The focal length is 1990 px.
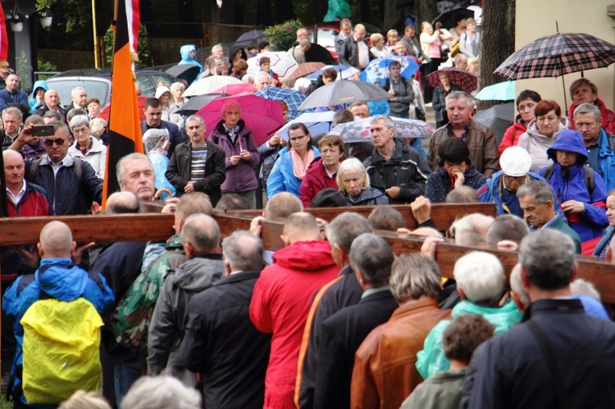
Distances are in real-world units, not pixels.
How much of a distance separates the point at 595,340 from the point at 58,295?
5.46 meters

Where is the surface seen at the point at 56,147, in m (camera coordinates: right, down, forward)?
(-2.23, -0.50, 17.66)

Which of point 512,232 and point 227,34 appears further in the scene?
point 227,34

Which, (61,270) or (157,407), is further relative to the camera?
(61,270)

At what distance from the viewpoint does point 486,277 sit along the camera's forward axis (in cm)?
835

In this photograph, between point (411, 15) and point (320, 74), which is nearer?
point (320, 74)

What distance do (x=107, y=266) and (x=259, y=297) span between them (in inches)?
99.8

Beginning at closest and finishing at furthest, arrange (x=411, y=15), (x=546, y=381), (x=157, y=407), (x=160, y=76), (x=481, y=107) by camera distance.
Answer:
(x=157, y=407) → (x=546, y=381) → (x=481, y=107) → (x=160, y=76) → (x=411, y=15)

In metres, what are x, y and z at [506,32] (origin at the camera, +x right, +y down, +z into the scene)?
(2.83, -2.45, 28.28)

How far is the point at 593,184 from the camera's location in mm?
15156

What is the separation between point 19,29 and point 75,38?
83.4 feet

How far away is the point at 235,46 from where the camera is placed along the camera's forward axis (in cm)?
5309

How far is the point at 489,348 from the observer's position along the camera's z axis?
24.3 ft

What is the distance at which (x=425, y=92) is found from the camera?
47.3 meters

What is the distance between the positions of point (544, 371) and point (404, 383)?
187cm

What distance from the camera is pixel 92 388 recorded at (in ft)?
41.6

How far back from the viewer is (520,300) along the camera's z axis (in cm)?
800

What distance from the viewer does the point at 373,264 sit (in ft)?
31.6

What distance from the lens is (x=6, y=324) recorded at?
15.7m

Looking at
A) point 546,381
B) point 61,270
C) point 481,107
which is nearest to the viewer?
point 546,381

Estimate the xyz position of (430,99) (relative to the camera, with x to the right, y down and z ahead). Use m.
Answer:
(2.93, -2.49, 47.12)

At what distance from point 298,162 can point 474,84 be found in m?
15.1

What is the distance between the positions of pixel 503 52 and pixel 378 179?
11152 mm
